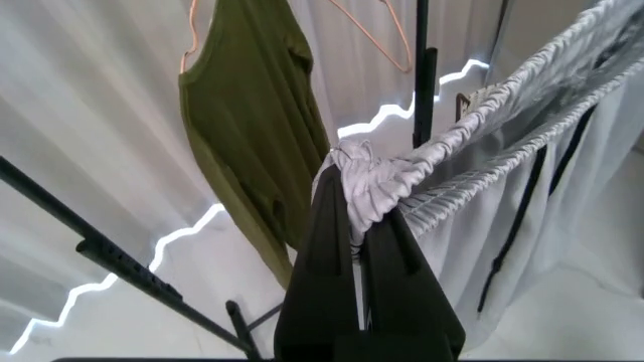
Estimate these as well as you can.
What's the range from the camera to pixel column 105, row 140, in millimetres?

It's about 1021 mm away.

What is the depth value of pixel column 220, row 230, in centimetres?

Somewhere near 140.3 cm.

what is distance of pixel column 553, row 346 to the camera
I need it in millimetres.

That's 920 mm.

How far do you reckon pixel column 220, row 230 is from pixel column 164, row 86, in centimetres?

Close to 63.9 cm.

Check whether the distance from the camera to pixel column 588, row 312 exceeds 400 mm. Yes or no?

Yes

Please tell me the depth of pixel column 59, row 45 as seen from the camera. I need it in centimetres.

Looks like 82.7 cm.

